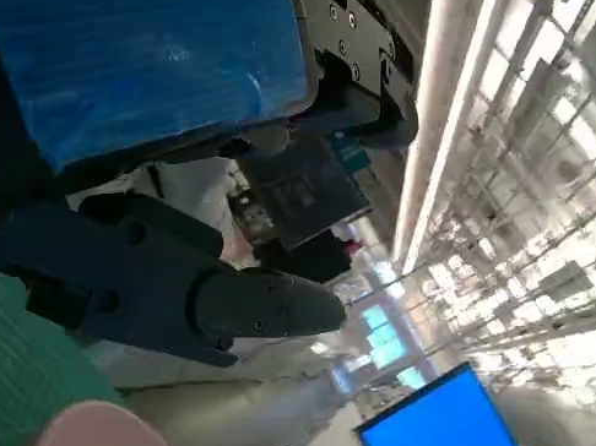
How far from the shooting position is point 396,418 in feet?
3.52

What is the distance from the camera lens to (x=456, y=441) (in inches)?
42.16

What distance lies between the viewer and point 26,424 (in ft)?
1.23

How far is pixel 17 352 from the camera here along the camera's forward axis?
0.41m

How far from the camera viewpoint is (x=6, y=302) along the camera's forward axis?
43.4cm

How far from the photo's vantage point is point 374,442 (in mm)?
1057

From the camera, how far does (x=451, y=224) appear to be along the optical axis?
5.83m

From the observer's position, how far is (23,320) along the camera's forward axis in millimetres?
443

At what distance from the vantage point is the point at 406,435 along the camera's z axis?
106.6 cm
